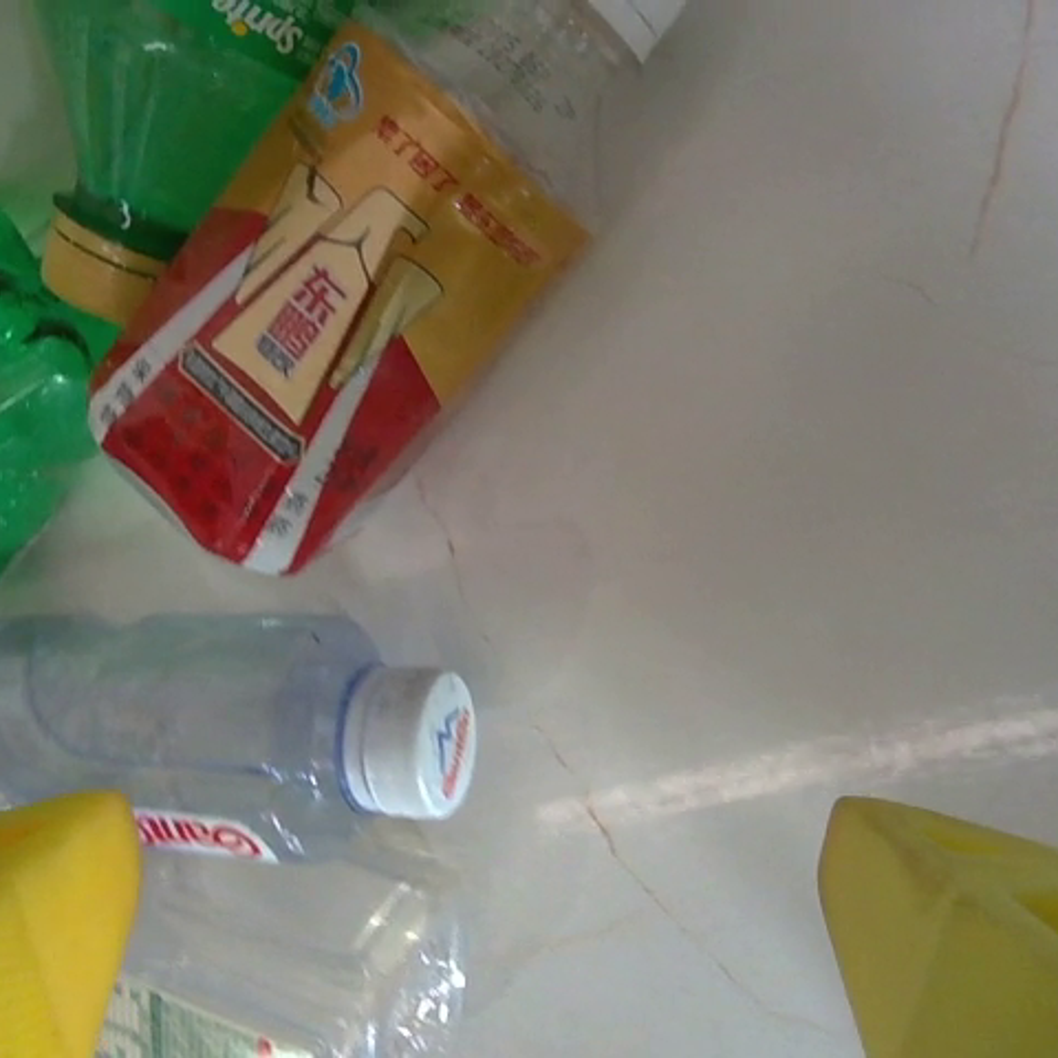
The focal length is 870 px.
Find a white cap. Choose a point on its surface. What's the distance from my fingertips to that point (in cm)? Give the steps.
Where the fingertips would meet: at (482, 838), depth ~ 9.4 cm
White cap: at (413, 732), depth ~ 17.6 cm
Ahead = object depth - fingertip depth = 17.6 - 9.4 = 8.2 cm
Right of the fingertips ~ -1.3 cm
Down from the fingertips ~ 0.8 cm
Total distance = sqrt(ahead**2 + right**2 + down**2) = sqrt(8.2**2 + (-1.3)**2 + 0.8**2) = 8.3 cm
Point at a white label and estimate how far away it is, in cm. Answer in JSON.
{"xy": [153, 1023], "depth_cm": 19.4}
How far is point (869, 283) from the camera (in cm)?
16.4
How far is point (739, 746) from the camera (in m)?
0.19
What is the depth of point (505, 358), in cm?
19.4
